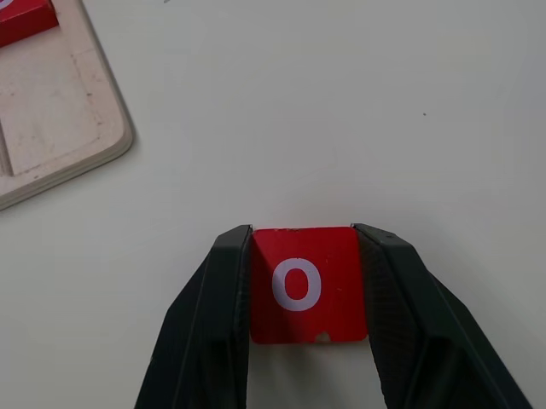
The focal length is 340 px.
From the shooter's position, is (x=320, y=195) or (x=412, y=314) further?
(x=320, y=195)

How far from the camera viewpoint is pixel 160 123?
0.12 m

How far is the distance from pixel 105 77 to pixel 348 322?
4.54 inches

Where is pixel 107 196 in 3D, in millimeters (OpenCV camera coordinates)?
(-53, -3, 110)

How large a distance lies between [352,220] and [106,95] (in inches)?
3.73

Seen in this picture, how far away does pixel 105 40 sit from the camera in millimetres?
132

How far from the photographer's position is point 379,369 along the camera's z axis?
78 millimetres

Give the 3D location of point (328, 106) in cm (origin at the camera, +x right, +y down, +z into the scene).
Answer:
(2.1, -3.5, 11.9)

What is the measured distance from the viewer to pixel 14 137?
0.12 metres

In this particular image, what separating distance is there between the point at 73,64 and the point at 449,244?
0.477ft

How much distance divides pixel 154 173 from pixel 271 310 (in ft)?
0.20

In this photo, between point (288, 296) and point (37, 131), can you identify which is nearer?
point (288, 296)

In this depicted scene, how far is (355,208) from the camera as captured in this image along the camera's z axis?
0.11 meters

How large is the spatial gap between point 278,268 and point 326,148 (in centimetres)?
4.7

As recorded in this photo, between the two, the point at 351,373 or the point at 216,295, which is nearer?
the point at 216,295

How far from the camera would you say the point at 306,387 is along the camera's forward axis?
0.299ft

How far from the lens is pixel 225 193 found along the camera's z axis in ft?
0.36

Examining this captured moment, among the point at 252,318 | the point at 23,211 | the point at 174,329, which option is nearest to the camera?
the point at 174,329

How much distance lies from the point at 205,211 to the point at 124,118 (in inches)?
1.74

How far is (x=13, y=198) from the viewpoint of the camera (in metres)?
0.11

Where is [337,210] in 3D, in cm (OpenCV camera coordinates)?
(2.2, 0.1, 10.8)

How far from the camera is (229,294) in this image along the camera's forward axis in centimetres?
6.5

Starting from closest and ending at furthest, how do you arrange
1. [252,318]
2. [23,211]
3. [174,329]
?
[174,329]
[252,318]
[23,211]
